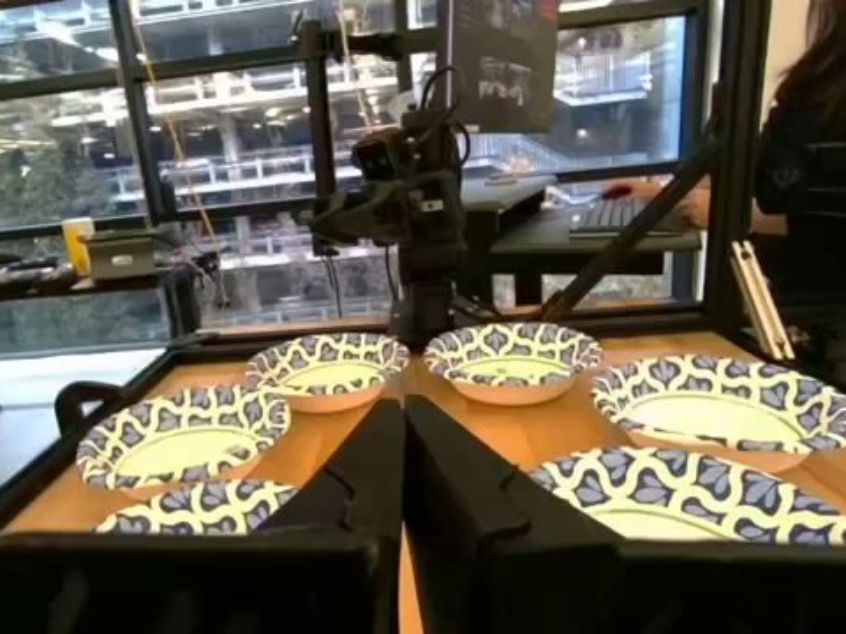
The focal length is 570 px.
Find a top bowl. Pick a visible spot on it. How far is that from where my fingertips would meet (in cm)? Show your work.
Where the fingertips would meet: at (402, 422), depth ≈ 11.0 cm
Top bowl: at (330, 370), depth ≈ 69.7 cm
Forward = object depth − fingertip depth = 69.7 − 11.0 = 58.7 cm
Right of the fingertips ≈ -3.3 cm
Down from the fingertips ≈ 3.9 cm
Straight-line distance = √(forward² + right² + down²) = √(58.7² + (-3.3)² + 3.9²) = 58.9 cm
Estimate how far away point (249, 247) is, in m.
3.343
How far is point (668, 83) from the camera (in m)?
2.936
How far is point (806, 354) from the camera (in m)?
0.664
